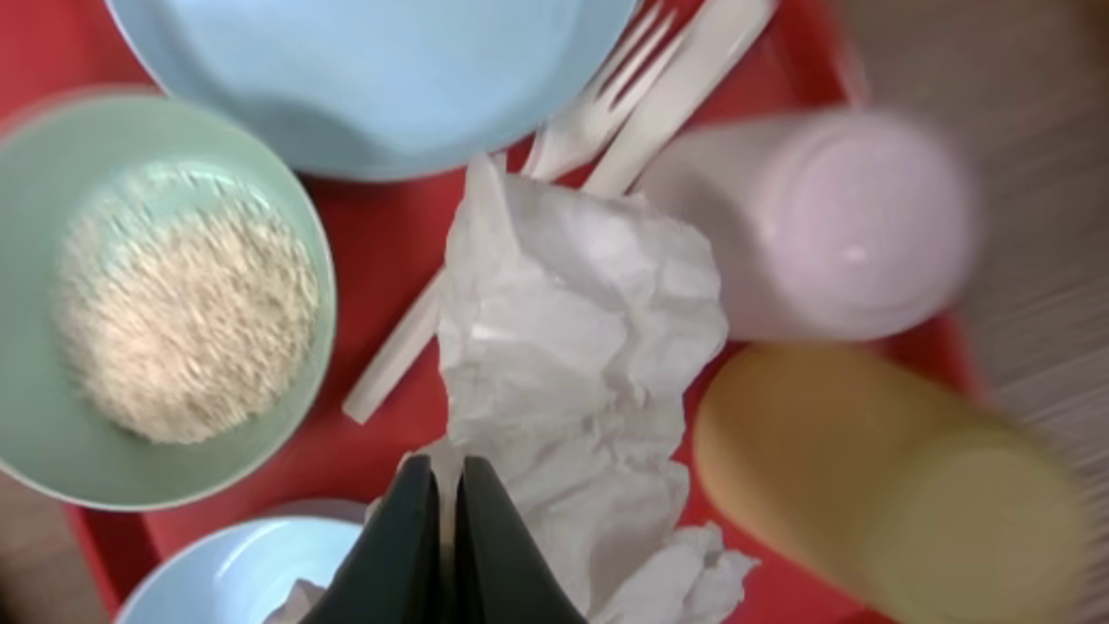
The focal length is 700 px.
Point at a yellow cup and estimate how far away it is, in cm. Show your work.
Pixel: (869, 474)
Endpoints: (842, 587), (947, 391)
Span in the image = √((947 - 842)² + (587 - 391)²) = 222 px
Physical span ≈ 5.8 cm
Depth = focal length · physical span / span in the image = 700 · 5.8 / 222 = 18.3 cm
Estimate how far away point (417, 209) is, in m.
0.246
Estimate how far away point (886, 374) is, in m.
0.199
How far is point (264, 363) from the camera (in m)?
0.235
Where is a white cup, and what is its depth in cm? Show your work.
Pixel: (826, 196)
Endpoints: (800, 116), (824, 337)
Span in the image = √((824 - 800)² + (337 - 116)²) = 222 px
Physical span ≈ 5.4 cm
Depth = focal length · physical span / span in the image = 700 · 5.4 / 222 = 17.0 cm
